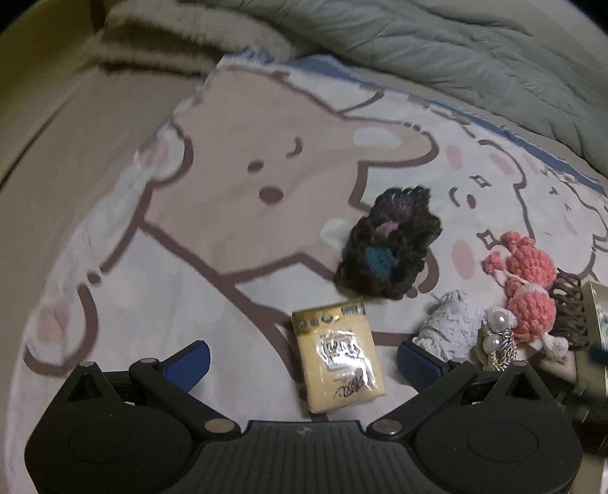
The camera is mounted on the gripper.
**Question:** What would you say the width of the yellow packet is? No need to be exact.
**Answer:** The width of the yellow packet is 2 inches.

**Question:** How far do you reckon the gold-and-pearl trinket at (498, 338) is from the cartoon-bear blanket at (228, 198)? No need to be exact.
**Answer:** Measured in 3D, the distance from the gold-and-pearl trinket to the cartoon-bear blanket is 11 inches.

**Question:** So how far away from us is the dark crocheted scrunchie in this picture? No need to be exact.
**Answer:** The range from the camera to the dark crocheted scrunchie is 8 inches.

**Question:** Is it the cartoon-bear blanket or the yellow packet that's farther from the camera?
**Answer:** Depth comparison of the cartoon-bear blanket and the yellow packet: the farther is the cartoon-bear blanket.

